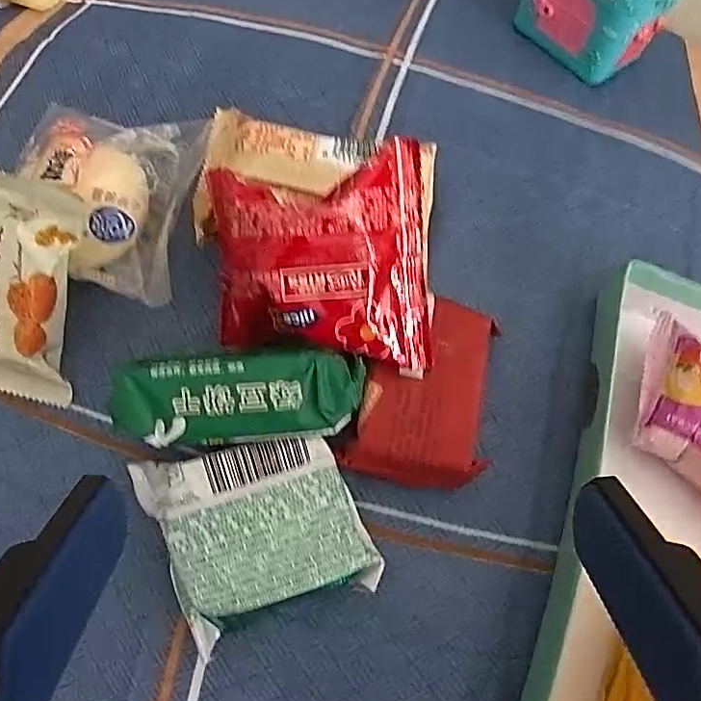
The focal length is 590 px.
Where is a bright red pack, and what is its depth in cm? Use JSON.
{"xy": [339, 255], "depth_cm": 17.8}
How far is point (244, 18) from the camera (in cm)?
30.2
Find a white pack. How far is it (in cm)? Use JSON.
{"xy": [7, 284], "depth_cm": 18.1}
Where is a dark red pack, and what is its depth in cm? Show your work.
Position in the image: (426, 409)
Edges: (404, 486), (459, 303)
Size in the image = sqrt((459 - 404)^2 + (486 - 303)^2) = 191 px
Physical size: about 6.8 cm
Distance from the camera = focal length * physical size / size in the image = 590 * 6.8 / 191 = 21.0 cm
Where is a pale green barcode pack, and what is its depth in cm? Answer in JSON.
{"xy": [262, 534], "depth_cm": 16.9}
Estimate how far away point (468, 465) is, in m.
0.188
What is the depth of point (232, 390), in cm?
17.1
